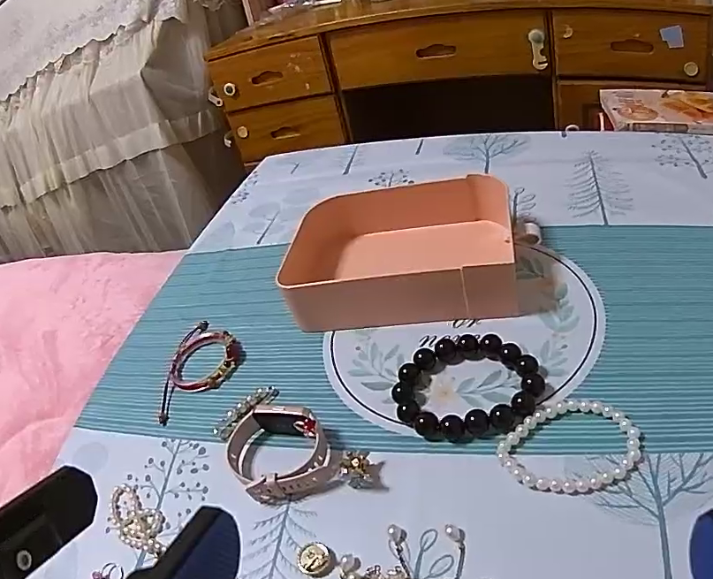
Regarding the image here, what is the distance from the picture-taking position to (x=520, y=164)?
1.771 feet

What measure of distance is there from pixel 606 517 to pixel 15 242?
2.172 m

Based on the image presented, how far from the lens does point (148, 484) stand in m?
0.350

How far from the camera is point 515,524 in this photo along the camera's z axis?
0.835 feet

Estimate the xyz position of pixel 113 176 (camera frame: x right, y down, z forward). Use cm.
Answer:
(-73.5, -34.7, 148.3)

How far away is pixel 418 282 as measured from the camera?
370 mm

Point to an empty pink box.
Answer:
(402,268)

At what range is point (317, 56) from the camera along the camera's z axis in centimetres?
118.3

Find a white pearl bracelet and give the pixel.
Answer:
(570, 446)

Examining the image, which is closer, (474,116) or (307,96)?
(307,96)

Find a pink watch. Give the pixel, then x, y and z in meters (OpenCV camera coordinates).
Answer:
(284, 449), at (-0.049, 0.102, 0.340)

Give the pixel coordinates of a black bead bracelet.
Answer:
[470, 389]

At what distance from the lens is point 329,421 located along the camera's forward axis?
1.139ft

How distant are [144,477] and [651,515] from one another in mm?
333

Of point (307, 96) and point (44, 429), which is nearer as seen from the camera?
point (44, 429)

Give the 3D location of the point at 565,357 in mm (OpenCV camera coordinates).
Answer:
(135, 43, 330)

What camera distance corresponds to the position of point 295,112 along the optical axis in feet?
4.283

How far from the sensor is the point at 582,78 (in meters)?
1.015

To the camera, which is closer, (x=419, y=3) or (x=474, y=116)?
(x=419, y=3)

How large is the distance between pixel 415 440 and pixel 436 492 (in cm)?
4.0

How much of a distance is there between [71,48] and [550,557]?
1.729m
